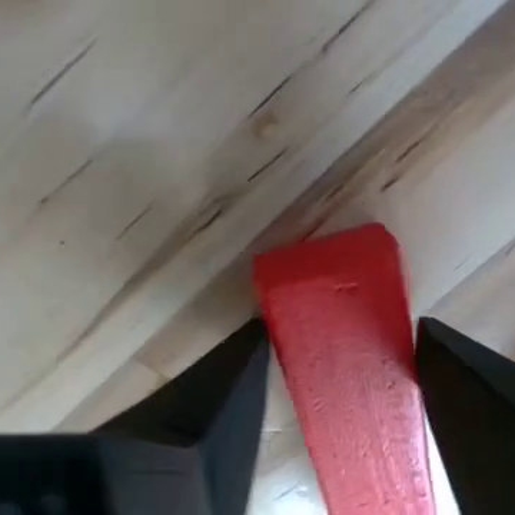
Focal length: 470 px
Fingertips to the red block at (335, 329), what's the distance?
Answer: 2.0 centimeters.
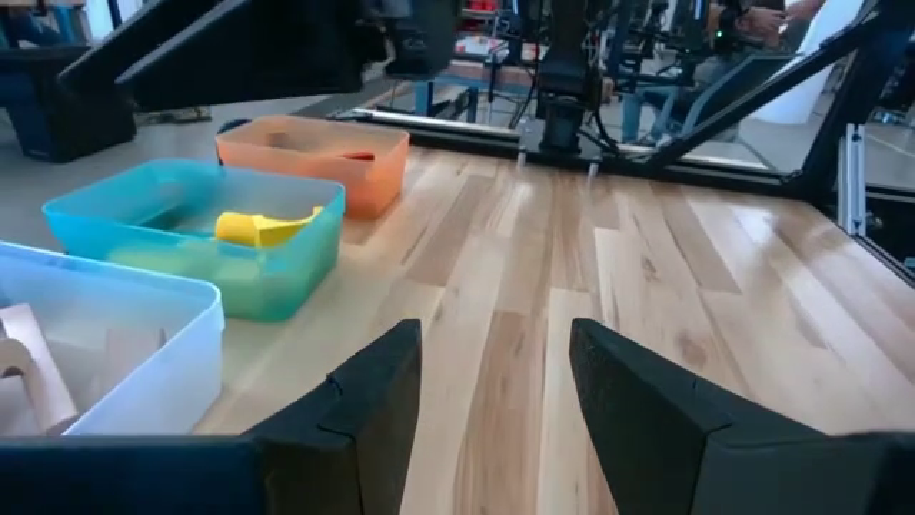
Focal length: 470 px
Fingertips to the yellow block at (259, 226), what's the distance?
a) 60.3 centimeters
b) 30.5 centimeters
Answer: b
